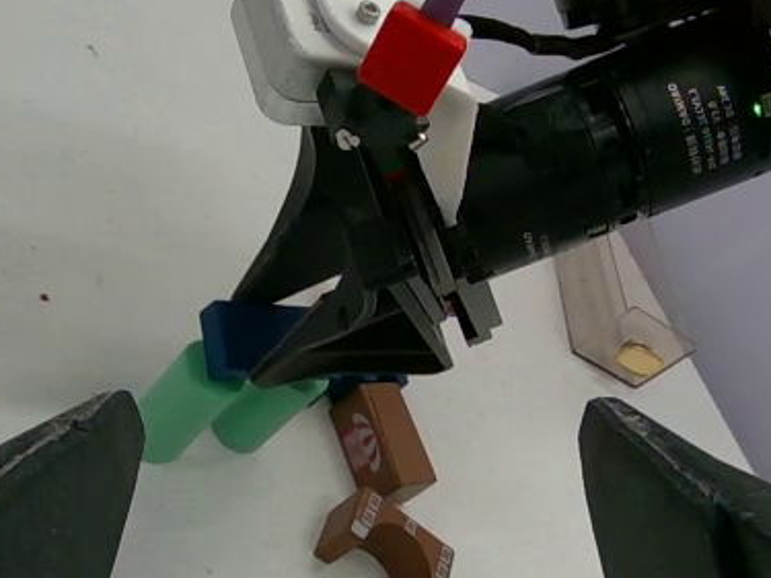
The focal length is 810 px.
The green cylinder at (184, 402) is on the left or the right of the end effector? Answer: That's left.
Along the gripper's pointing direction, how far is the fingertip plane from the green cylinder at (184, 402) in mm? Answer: Still 102 millimeters.
